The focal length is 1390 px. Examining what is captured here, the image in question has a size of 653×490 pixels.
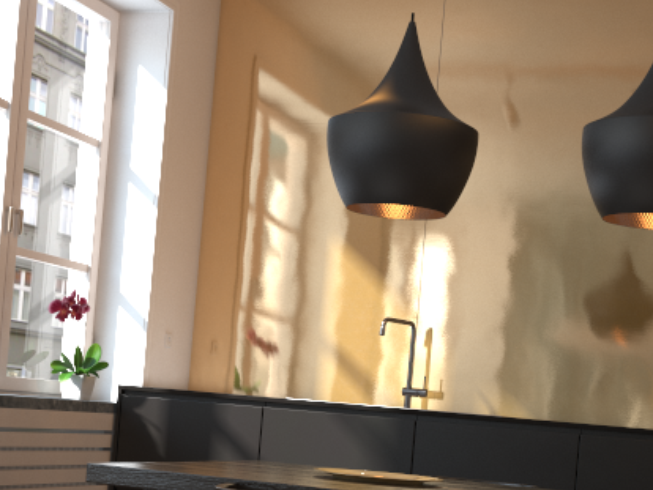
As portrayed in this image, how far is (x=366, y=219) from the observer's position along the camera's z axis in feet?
20.3

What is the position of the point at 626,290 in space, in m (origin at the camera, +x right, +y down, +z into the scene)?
(1.24, 0.19, 5.76)

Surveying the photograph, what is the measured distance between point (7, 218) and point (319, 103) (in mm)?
1605

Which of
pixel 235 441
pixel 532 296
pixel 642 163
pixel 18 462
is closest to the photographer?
pixel 642 163

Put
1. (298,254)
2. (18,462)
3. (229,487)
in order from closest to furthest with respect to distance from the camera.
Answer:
(229,487)
(18,462)
(298,254)

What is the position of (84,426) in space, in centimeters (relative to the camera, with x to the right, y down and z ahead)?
(-95, 71, 548)

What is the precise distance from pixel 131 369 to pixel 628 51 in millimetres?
2473

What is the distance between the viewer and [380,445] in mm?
5293

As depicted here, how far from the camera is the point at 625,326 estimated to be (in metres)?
5.74

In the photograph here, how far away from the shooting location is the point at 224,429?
18.1 feet

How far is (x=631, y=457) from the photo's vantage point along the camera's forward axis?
4.97m

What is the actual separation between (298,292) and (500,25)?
144 centimetres

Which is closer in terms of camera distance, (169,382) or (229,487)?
(229,487)

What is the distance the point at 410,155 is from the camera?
3.65 meters

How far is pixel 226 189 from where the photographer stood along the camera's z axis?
6.44 metres

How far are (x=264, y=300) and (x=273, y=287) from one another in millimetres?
72

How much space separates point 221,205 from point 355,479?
2.96 m

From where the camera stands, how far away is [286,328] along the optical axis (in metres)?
6.25

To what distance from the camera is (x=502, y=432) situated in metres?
5.14

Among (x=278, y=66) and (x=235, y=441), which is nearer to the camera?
(x=235, y=441)

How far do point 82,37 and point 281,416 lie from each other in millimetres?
51211

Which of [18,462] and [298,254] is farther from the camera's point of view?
[298,254]

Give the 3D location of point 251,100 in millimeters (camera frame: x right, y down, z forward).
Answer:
(-336, -646, 6459)
